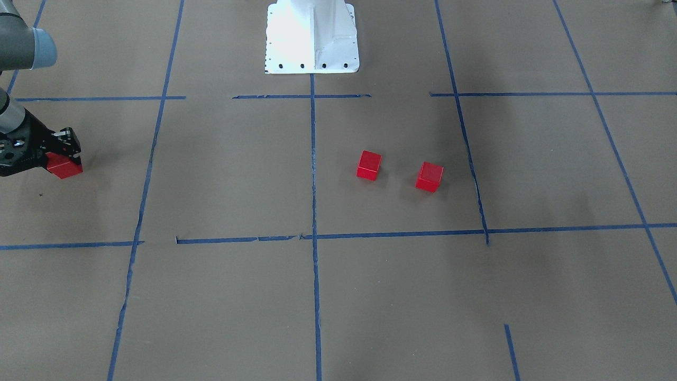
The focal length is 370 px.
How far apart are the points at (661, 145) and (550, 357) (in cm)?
67.3
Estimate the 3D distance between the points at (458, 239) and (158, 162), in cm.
74.3
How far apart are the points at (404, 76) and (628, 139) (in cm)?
62.6
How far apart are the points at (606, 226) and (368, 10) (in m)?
0.889
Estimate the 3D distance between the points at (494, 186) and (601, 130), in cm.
36.6
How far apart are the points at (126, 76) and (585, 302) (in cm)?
126.8
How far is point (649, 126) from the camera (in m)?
1.012
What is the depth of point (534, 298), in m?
0.800
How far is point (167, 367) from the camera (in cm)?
71.2
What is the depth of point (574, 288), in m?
0.812
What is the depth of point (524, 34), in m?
1.128
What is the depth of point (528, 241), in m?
0.852
